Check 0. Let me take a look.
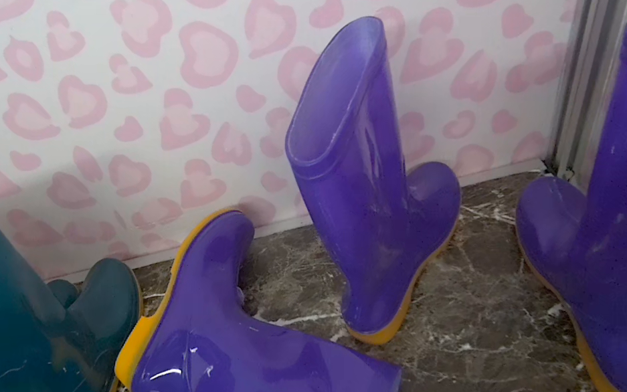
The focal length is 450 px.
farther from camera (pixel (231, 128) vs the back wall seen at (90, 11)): Pixel (231, 128)
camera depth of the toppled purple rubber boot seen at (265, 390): 43.2 cm
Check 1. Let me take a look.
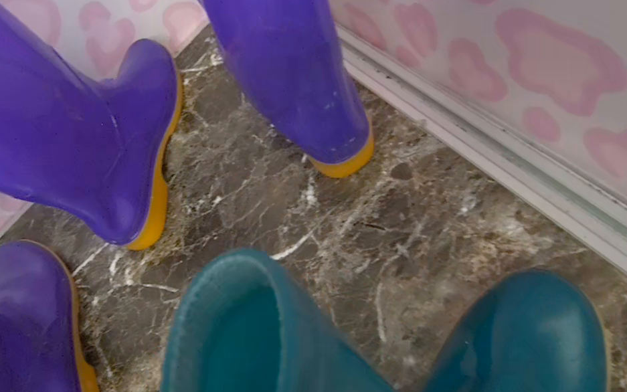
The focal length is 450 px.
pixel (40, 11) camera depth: 44.8 cm
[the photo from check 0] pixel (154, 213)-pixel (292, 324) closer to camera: Pixel (292, 324)
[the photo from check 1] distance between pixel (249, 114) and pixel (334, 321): 22.0 cm
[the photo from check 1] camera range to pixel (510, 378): 26.9 cm
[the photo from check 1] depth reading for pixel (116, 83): 43.8 cm
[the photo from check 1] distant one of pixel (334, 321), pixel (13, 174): Pixel (334, 321)
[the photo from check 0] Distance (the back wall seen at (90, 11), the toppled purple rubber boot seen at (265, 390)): 40.4 cm
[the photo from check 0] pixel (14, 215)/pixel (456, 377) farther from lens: Pixel (14, 215)
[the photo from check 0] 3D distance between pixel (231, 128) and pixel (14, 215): 33.6 cm
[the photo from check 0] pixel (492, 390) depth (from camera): 45.2 cm
